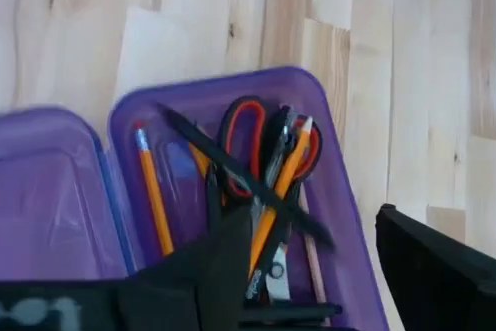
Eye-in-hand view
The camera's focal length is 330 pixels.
How should I move, left or right, to get my gripper in line with the lid near (39, 220)?
(a) left (b) right
a
I need the approach-axis distance from the fingertips to the lid near (39, 220).
(a) 7 centimetres (b) 11 centimetres (c) 17 centimetres (d) 27 centimetres
a
